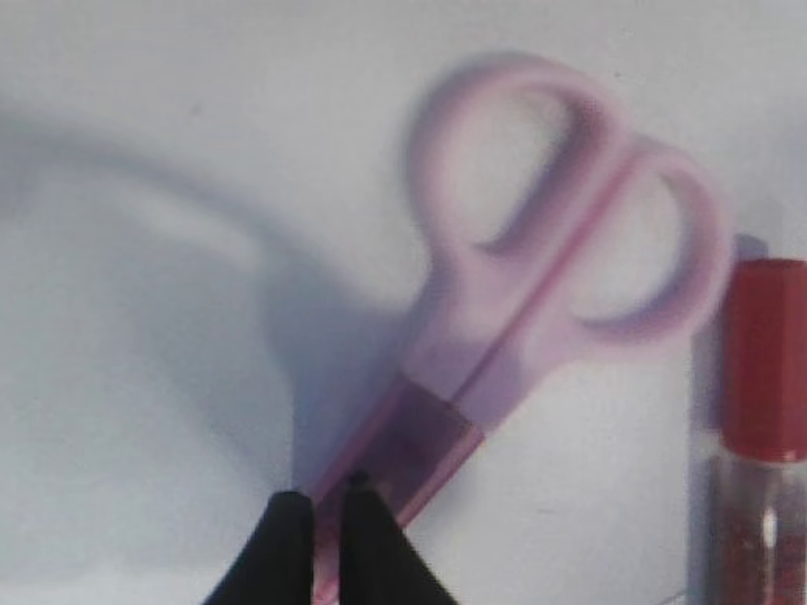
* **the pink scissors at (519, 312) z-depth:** 129 mm
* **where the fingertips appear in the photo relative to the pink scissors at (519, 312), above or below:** Below
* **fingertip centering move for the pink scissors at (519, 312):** Right by 33 mm, up by 32 mm
